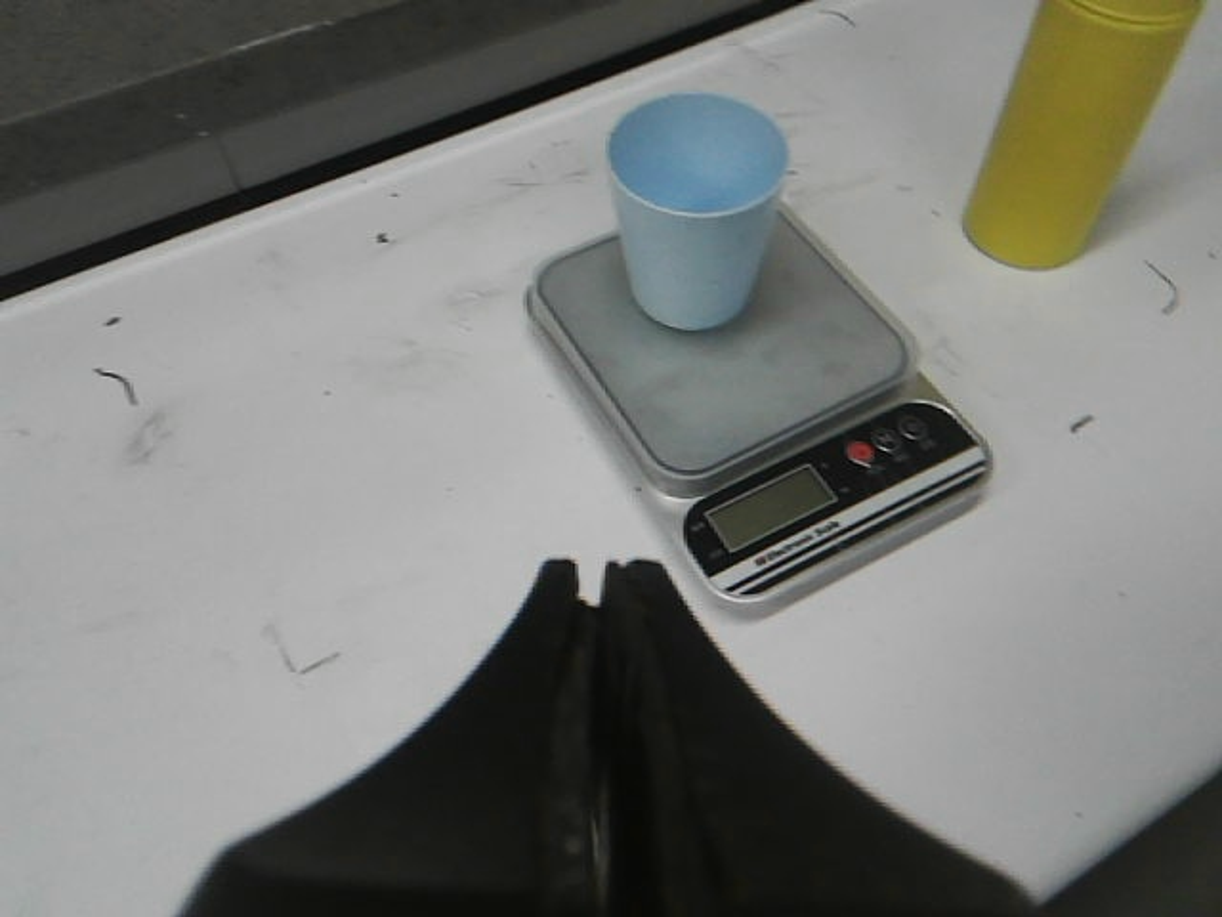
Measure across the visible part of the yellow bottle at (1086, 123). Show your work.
Actual size ≈ 6.2 cm
Edges: (1011, 87), (1132, 145)
Size in the image = sqrt((1132 - 1011)^2 + (145 - 87)^2) = 134 px
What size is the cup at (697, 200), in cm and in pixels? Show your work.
Actual size ≈ 10.0 cm
Edges: (697, 94), (697, 329)
Size in the image = 329 - 94 = 235 px
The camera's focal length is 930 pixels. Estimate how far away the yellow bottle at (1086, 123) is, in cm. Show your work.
Distance = focal length * actual size / size in the image = 930 * 6.2 / 134 = 43.0 cm
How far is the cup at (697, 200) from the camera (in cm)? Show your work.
Distance = focal length * actual size / size in the image = 930 * 10.0 / 235 = 39.6 cm
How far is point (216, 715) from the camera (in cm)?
37.3
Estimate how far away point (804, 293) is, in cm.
44.8
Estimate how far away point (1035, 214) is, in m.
0.477
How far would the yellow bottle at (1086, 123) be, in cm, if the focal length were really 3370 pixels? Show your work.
Distance = focal length * actual size / size in the image = 3370 * 6.2 / 134 = 155.9 cm
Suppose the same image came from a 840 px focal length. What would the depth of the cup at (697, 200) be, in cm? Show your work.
Distance = focal length * actual size / size in the image = 840 * 10.0 / 235 = 35.7 cm
